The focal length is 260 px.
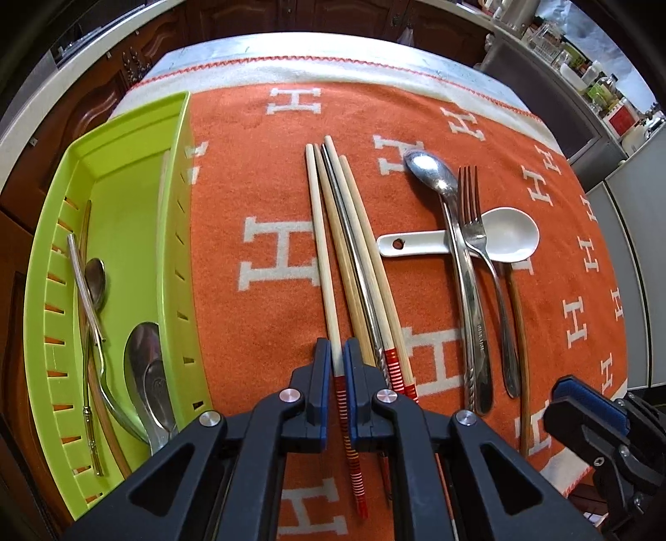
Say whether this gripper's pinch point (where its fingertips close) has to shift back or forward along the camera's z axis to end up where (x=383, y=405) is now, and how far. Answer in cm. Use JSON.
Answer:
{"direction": "back", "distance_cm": 5.7}

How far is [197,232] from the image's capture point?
0.137m

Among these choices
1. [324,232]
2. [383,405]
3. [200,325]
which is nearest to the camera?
[383,405]

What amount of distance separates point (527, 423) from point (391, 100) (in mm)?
307

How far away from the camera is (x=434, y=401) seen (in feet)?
0.416

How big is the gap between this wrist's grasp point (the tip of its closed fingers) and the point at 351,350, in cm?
2.2

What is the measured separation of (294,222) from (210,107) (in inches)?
6.03

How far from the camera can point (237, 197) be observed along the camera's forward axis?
14.8cm

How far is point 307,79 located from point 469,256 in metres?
0.224

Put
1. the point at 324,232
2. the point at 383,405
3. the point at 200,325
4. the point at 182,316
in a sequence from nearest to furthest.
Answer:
1. the point at 383,405
2. the point at 182,316
3. the point at 200,325
4. the point at 324,232

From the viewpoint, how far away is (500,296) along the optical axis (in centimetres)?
14.1

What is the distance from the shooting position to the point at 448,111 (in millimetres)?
212

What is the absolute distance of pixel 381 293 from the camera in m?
0.138

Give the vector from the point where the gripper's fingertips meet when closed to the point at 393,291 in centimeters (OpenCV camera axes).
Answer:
(3.5, -3.0, 1.2)

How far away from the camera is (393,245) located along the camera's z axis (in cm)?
15.0

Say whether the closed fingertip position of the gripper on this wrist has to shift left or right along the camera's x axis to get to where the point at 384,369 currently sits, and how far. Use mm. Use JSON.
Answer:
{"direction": "right", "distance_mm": 27}

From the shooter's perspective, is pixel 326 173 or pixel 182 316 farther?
pixel 326 173

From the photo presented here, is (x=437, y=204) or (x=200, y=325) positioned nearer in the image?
(x=200, y=325)

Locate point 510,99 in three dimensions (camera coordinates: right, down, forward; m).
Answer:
(0.330, -0.338, 0.293)

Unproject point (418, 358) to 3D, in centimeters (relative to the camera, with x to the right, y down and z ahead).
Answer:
(4.8, 4.2, 13.3)

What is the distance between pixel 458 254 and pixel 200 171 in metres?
0.183

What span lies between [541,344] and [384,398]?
0.165 meters

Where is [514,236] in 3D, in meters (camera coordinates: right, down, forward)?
(0.132, -0.033, 0.149)

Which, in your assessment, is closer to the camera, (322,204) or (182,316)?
(182,316)

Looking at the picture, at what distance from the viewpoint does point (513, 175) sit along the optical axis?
0.199 m

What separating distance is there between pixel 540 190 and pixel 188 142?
33.9cm

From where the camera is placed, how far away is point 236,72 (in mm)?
194
